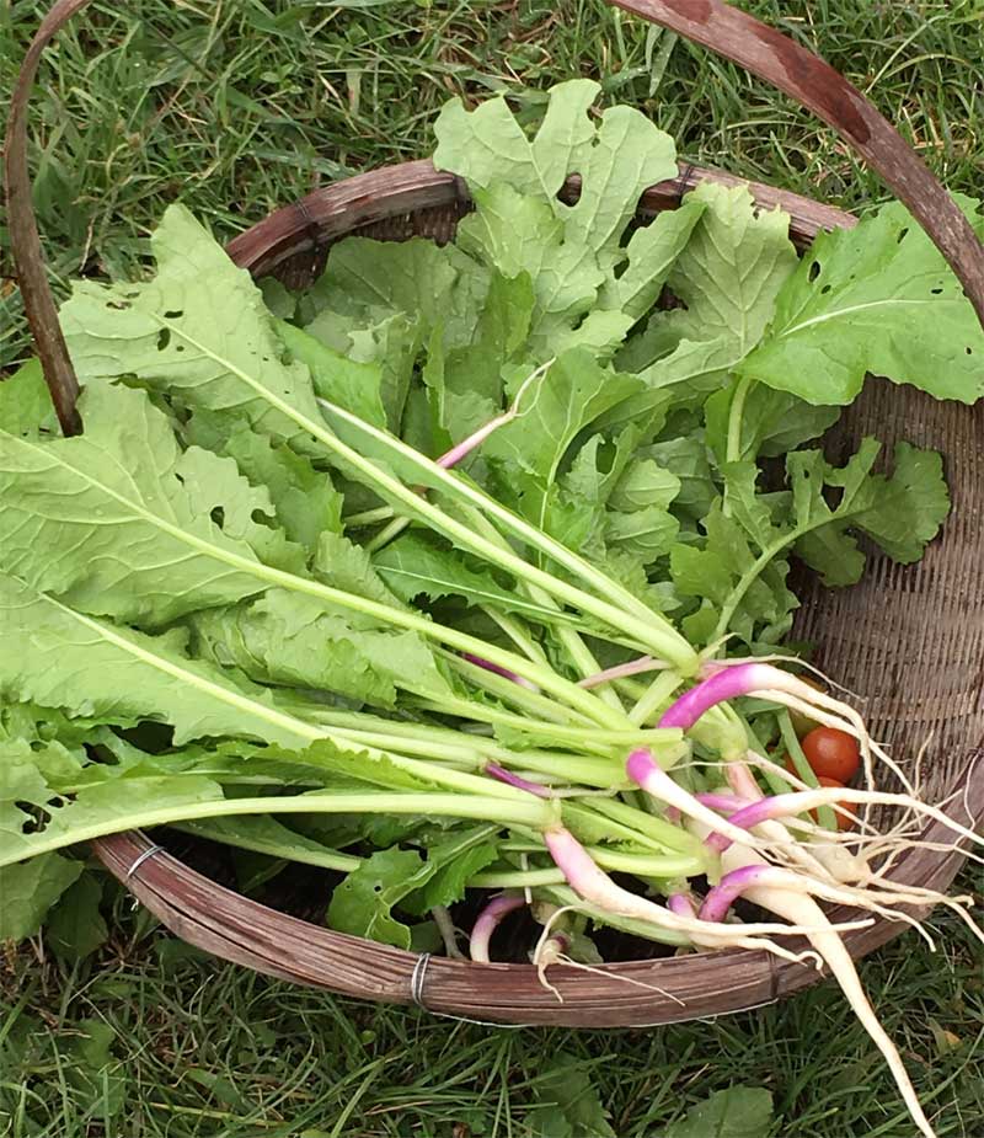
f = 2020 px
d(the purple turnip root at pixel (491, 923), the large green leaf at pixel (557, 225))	32.9 cm
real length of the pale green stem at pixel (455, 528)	28.8 cm
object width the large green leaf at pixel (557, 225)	10.8 cm
